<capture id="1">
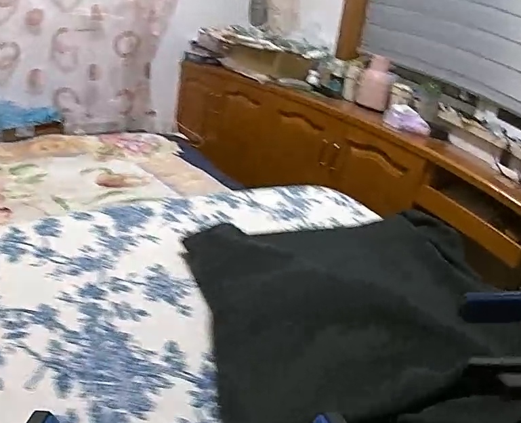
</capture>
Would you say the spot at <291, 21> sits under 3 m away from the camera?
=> Yes.
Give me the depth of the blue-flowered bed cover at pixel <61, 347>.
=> The scene depth at the blue-flowered bed cover at pixel <61, 347> is 0.22 m.
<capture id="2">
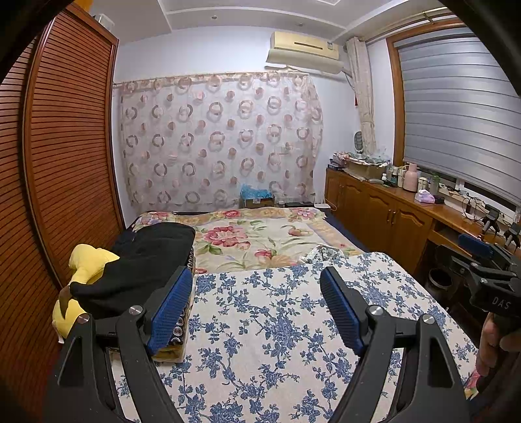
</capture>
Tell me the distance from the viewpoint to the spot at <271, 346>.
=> The spot at <271, 346> appears at a camera distance of 0.28 m.
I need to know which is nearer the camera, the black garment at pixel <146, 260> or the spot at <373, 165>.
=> Depth-wise, of the black garment at pixel <146, 260> and the spot at <373, 165>, the nearer is the black garment at pixel <146, 260>.
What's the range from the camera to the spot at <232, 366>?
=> The spot at <232, 366> has a depth from the camera of 0.24 m.
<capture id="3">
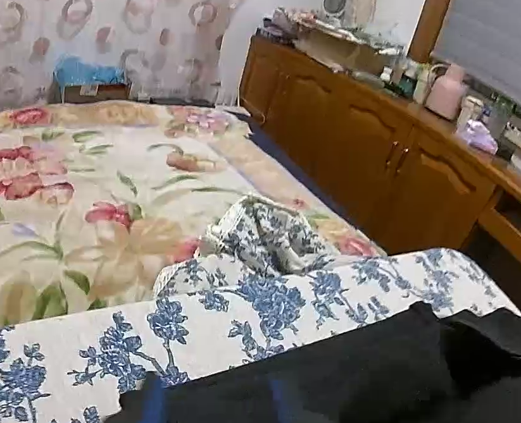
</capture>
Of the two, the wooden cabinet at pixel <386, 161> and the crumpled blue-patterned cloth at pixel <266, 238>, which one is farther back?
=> Between the crumpled blue-patterned cloth at pixel <266, 238> and the wooden cabinet at pixel <386, 161>, the one that lies farther from the camera is the wooden cabinet.
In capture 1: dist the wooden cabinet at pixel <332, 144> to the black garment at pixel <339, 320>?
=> The wooden cabinet at pixel <332, 144> and the black garment at pixel <339, 320> are 1.33 m apart.
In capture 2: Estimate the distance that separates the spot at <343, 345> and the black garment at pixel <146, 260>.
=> The spot at <343, 345> and the black garment at pixel <146, 260> sit about 0.37 m from each other.
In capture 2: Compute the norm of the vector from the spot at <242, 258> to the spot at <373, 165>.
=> Taking depth into account, the spot at <242, 258> and the spot at <373, 165> are 1.40 m apart.
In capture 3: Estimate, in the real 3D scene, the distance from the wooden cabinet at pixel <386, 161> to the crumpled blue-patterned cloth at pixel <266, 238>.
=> In the real scene, the wooden cabinet at pixel <386, 161> and the crumpled blue-patterned cloth at pixel <266, 238> are separated by 0.84 m, point to point.
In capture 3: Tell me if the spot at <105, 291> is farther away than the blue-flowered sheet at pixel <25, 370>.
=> Yes.
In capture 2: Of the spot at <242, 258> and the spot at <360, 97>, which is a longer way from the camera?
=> In terms of distance to the camera, between the spot at <242, 258> and the spot at <360, 97> the larger belongs to the spot at <360, 97>.
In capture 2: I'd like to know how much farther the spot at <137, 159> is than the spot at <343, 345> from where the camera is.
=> Taking the spot at <343, 345> as the reference, the spot at <137, 159> is farther away by 1.50 m.
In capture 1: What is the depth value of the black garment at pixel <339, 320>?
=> Judging by eye, the black garment at pixel <339, 320> is 0.25 m from the camera.
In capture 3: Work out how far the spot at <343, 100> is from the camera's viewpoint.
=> Judging by eye, the spot at <343, 100> is 1.55 m from the camera.
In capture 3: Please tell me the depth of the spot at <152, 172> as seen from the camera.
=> The z-distance from the camera to the spot at <152, 172> is 0.91 m.
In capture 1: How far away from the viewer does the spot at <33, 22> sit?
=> The camera sees the spot at <33, 22> at a depth of 1.58 m.
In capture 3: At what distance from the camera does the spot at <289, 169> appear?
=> The spot at <289, 169> has a depth from the camera of 1.18 m.
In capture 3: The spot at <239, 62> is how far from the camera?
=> Judging by eye, the spot at <239, 62> is 2.03 m from the camera.
